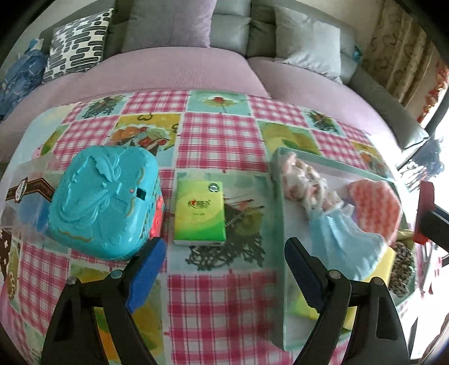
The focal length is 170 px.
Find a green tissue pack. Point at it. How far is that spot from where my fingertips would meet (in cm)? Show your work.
Where the fingertips would meet: at (223, 238), depth ≈ 13.1 cm
Green tissue pack: at (199, 213), depth ≈ 15.7 cm
Ahead = object depth - fingertip depth = 15.7 - 13.1 = 2.6 cm
Right of the fingertips ≈ -2.2 cm
Down from the fingertips ≈ -1.6 cm
Total distance = √(ahead² + right² + down²) = √(2.6² + (-2.2)² + (-1.6)²) = 3.8 cm
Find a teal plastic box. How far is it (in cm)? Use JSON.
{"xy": [103, 202], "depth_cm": 8.2}
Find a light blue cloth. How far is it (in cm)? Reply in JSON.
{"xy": [345, 238], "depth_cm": 13.2}
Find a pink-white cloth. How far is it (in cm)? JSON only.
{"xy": [300, 179], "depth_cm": 18.5}
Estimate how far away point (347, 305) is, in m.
0.047
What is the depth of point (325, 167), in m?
0.225
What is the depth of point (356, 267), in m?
0.108
